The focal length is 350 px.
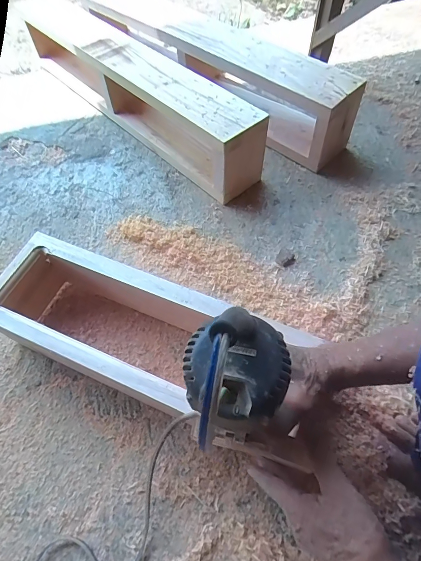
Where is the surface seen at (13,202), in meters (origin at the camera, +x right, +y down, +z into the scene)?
(-0.427, -0.169, 0.750)

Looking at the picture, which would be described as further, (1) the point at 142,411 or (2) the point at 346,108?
(2) the point at 346,108

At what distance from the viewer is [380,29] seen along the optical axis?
97.0 centimetres

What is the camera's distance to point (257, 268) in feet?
2.050

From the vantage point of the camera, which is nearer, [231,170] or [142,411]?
[142,411]

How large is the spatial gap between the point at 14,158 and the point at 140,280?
1.861ft

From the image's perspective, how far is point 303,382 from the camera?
340 millimetres

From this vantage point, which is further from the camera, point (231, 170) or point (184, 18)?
point (184, 18)

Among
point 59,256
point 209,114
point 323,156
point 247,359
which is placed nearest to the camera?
point 247,359

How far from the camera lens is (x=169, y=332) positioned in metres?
0.570

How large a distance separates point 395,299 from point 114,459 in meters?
0.500

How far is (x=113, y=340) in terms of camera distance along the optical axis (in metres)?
0.567

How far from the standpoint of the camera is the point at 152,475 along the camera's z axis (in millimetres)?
469

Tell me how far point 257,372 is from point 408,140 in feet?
2.583

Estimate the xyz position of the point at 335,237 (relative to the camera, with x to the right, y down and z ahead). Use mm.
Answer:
(231, -80, 651)

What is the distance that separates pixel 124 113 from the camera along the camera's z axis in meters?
0.820

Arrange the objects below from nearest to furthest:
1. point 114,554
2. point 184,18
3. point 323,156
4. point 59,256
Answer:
point 114,554 → point 59,256 → point 323,156 → point 184,18

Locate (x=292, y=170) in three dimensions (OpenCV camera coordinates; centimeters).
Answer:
(17.5, -23.6, 75.1)

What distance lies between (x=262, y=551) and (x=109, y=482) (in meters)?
0.209

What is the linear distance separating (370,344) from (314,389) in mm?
79

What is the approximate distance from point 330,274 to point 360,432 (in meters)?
0.255

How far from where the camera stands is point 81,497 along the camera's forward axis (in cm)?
46.2

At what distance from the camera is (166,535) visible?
43.7 centimetres
